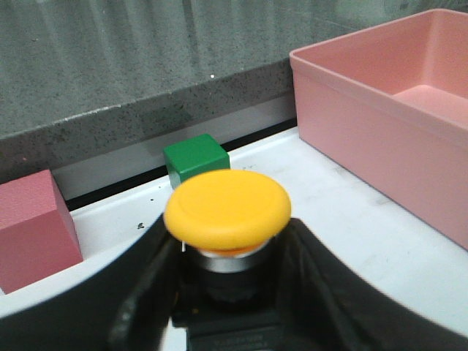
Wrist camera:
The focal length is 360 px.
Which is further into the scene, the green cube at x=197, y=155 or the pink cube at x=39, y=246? The green cube is further away.
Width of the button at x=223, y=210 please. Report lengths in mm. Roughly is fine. 36 millimeters
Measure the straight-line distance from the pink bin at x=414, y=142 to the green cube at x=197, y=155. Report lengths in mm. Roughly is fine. Roughly 178 millimeters in a straight line.
